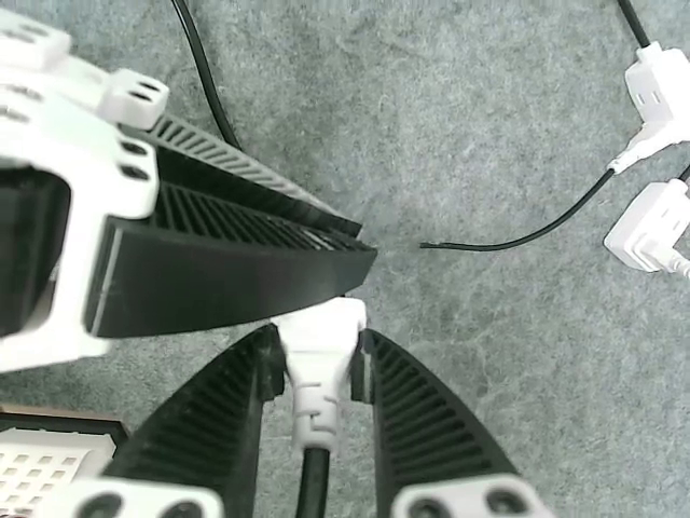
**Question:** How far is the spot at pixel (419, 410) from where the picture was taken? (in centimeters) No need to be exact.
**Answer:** 10

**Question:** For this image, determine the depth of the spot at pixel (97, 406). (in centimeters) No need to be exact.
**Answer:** 26

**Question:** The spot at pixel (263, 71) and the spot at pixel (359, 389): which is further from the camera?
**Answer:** spot at pixel (263, 71)

